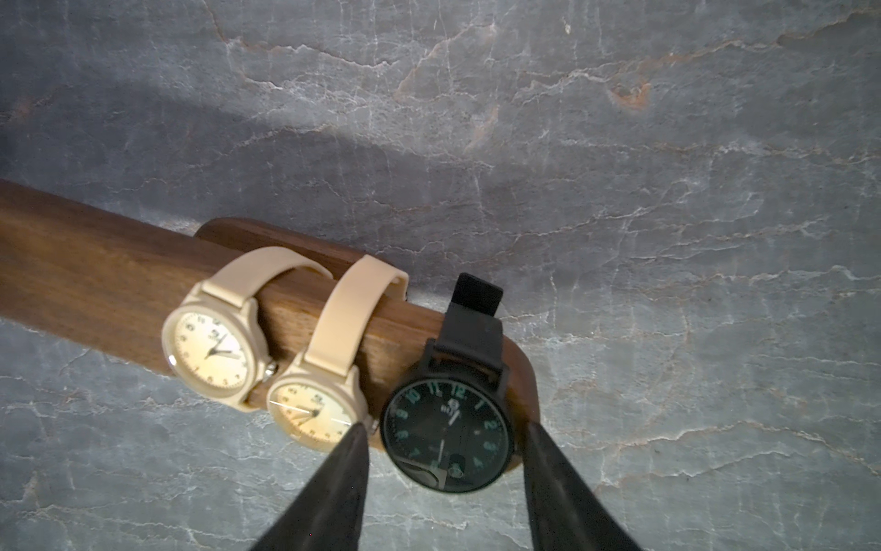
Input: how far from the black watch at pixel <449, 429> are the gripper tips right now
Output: It measures 0.8 centimeters.
